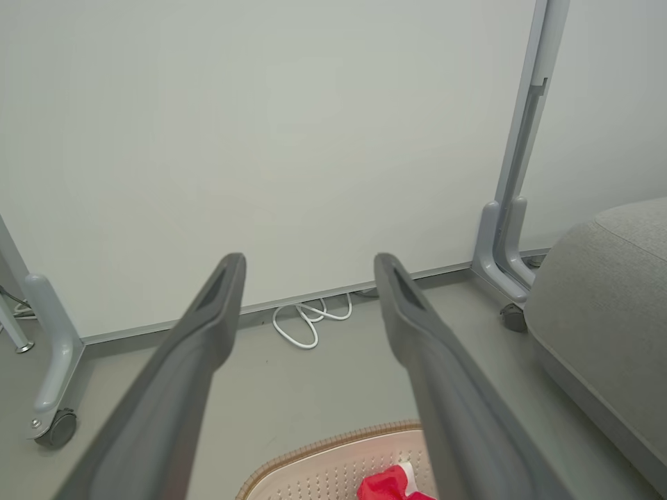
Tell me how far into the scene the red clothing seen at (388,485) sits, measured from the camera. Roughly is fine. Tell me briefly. The red clothing seen at (388,485) is at a depth of 44 centimetres.
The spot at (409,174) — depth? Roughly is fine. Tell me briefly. From where the picture was taken, the spot at (409,174) is about 70 centimetres away.
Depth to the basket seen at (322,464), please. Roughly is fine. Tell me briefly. In camera coordinates, the basket seen at (322,464) has a depth of 43 centimetres.
